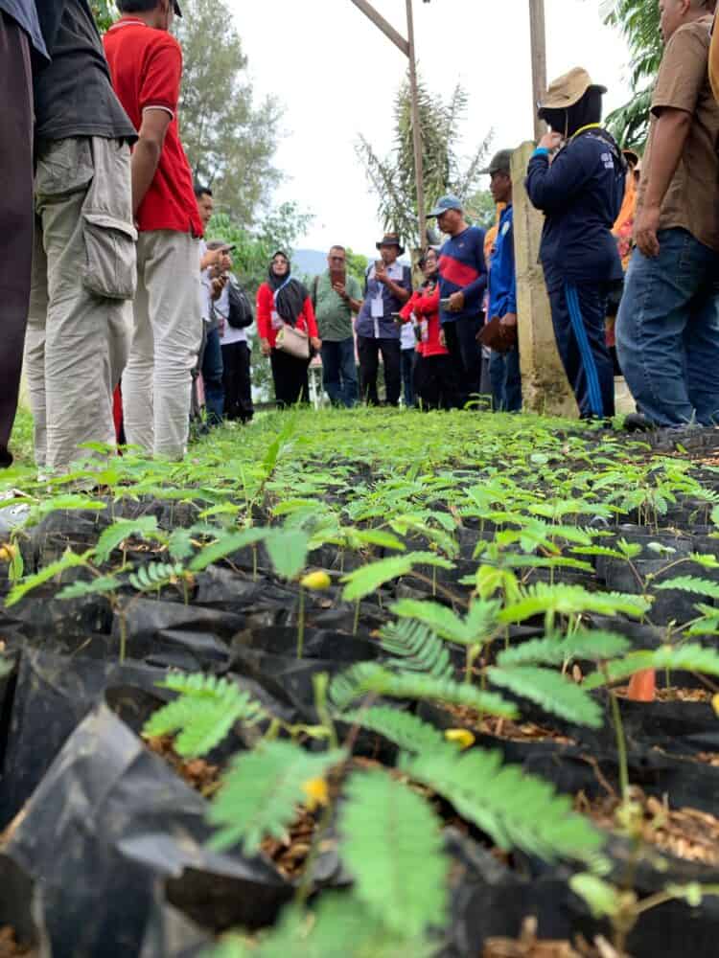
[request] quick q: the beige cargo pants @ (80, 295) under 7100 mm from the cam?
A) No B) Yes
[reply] B
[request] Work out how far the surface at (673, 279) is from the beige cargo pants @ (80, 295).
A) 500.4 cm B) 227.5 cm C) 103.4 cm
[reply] B
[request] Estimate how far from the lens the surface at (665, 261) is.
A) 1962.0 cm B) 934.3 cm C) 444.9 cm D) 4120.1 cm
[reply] C
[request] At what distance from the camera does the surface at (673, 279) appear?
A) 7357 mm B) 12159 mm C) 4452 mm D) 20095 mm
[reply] C
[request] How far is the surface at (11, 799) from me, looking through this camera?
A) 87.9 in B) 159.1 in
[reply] A
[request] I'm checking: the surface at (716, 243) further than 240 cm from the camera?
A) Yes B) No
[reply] A
